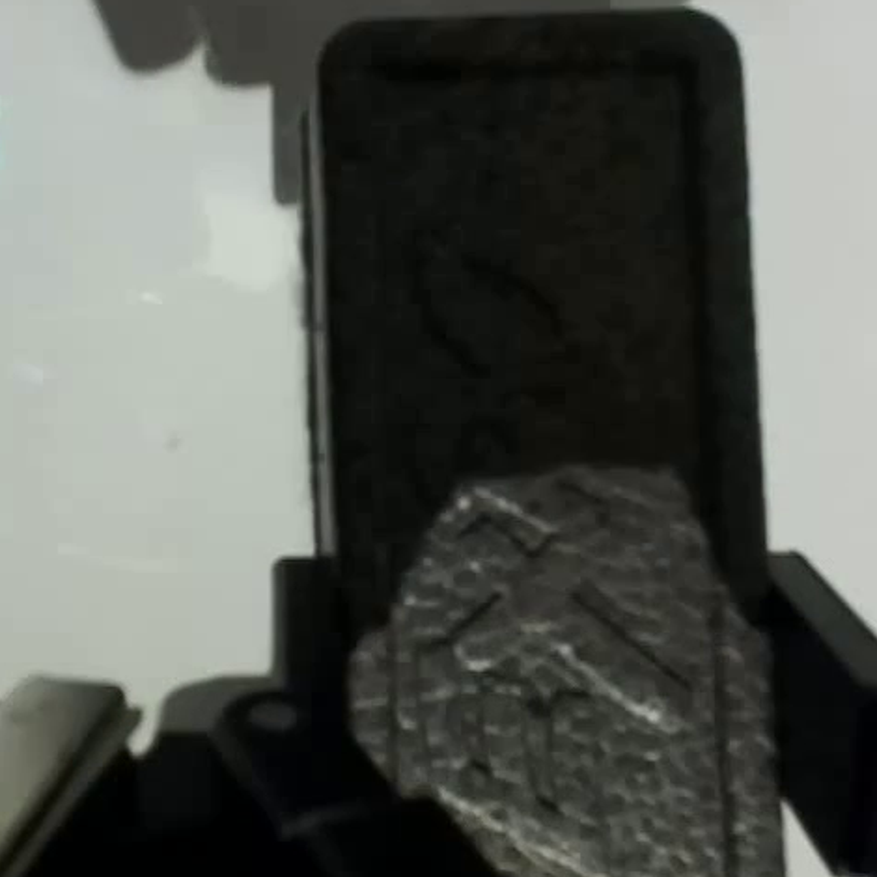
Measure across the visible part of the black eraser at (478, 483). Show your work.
Physical span ≈ 4.9 cm
Edges: (316, 492), (761, 470)
Span in pixels = √((761 − 316)² + (492 − 470)²) = 446 px
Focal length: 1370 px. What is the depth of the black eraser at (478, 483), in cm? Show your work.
Depth = focal length × physical span / span in pixels = 1370 × 4.9 / 446 = 15.1 cm
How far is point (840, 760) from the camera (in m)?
0.136
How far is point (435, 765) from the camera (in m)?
0.144
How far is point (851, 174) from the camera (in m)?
0.260
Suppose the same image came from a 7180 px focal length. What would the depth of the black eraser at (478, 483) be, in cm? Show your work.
Depth = focal length × physical span / span in pixels = 7180 × 4.9 / 446 = 78.9 cm
